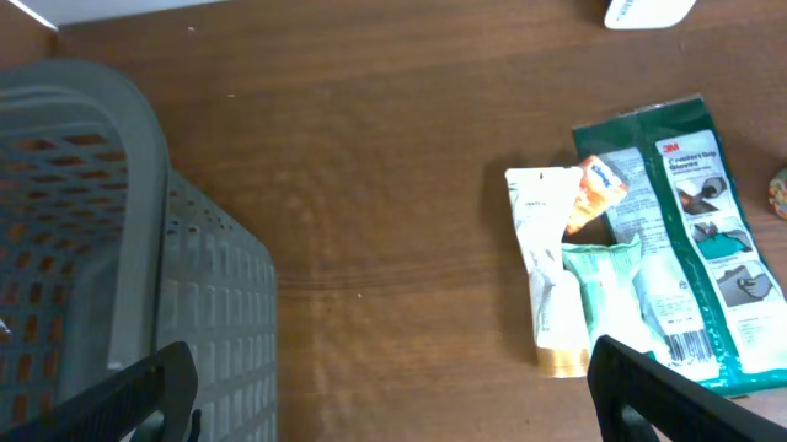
For the teal packet at (706,287) to end up at the grey slotted plastic basket at (138,271), does it shift right or left?
left
I need the grey slotted plastic basket at (138,271) at the orange packet at (603,188). Do I move it left or right in the picture?
right
Answer up or down. In the frame, which way is the grey slotted plastic basket at (138,271) from the orange packet at (603,188)?
down
Does the grey slotted plastic basket at (138,271) have to move farther from or closer to the camera to get to the orange packet at (603,188)?
farther
To drag the orange packet at (603,188) across to the teal packet at (706,287), does it go up or down in the image?
down
So to get the teal packet at (706,287) to the grey slotted plastic basket at (138,271), are we moving it closer to the camera or farther from the camera?
closer
